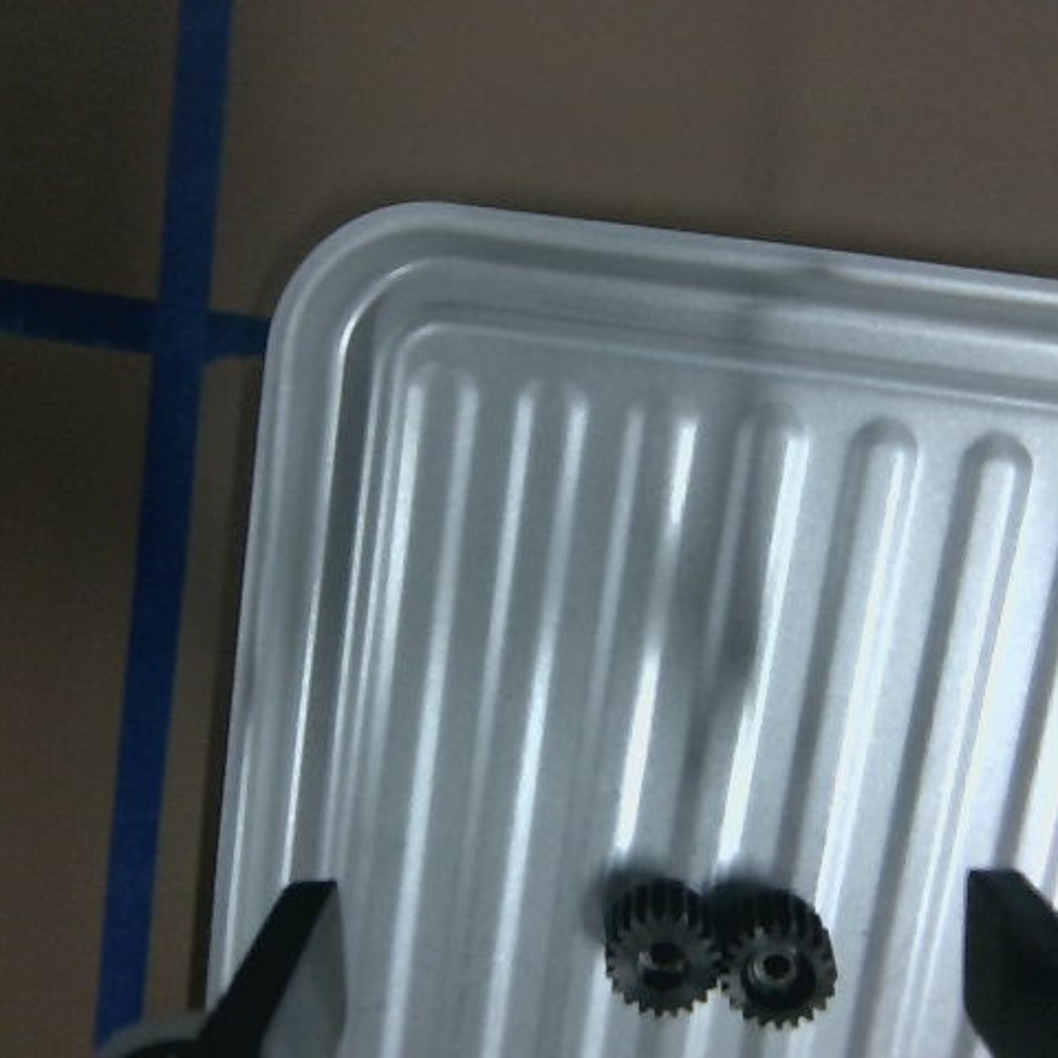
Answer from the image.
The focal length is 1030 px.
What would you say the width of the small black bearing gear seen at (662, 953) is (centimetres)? The width across the small black bearing gear seen at (662, 953) works out to 2 cm.
